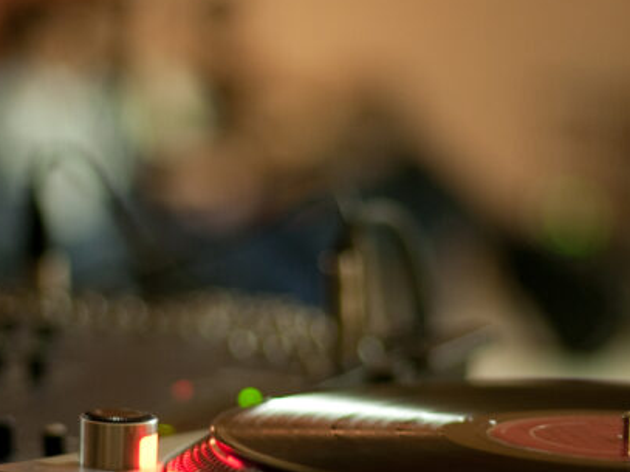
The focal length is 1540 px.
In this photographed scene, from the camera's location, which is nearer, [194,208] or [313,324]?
[313,324]

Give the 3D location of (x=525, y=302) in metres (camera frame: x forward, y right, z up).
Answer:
(6.62, 0.90, -0.29)

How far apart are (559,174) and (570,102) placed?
40cm

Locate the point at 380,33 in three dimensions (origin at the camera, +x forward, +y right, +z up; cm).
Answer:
(900, 37, 117)

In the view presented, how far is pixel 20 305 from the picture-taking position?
1.35 meters

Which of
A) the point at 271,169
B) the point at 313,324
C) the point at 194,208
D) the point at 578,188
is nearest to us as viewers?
the point at 313,324

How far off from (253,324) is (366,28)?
7821mm

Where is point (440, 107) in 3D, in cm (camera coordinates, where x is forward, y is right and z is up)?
(890, 71, 73)

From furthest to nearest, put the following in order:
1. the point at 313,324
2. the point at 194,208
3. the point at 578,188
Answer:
the point at 578,188
the point at 194,208
the point at 313,324

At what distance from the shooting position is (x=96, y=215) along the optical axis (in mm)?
5734

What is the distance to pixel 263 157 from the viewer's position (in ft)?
24.0

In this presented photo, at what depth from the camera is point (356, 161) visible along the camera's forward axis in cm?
784

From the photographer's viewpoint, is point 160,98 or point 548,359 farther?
point 160,98

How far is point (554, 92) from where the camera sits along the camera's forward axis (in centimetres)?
874

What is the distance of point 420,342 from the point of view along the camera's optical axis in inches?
46.5

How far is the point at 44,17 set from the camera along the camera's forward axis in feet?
21.3

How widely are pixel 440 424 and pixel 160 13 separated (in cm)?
823

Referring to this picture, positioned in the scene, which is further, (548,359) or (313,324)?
(548,359)

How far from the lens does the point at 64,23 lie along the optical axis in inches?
258

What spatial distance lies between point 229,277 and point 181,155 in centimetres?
328

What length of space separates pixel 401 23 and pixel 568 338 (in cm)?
319

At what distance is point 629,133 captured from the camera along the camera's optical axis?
856 cm

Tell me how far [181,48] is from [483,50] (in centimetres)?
171
